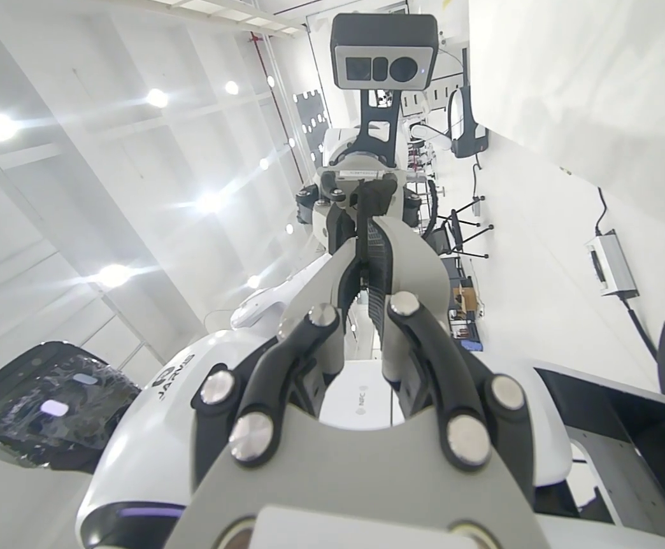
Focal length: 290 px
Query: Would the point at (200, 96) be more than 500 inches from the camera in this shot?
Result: no
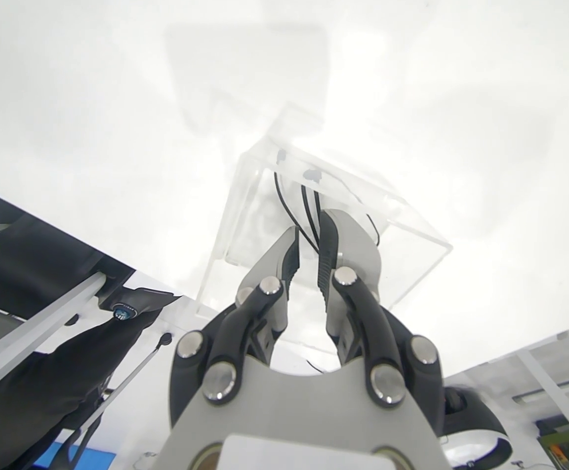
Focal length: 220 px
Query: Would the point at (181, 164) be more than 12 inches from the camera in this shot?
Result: no
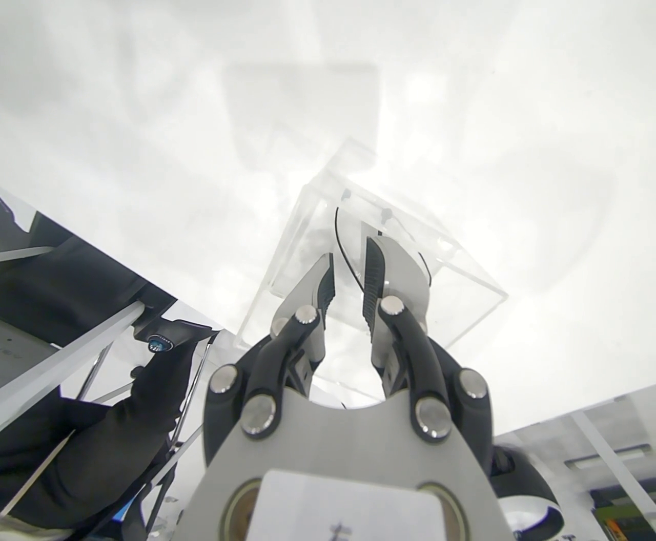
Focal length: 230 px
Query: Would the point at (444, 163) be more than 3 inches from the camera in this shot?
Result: yes
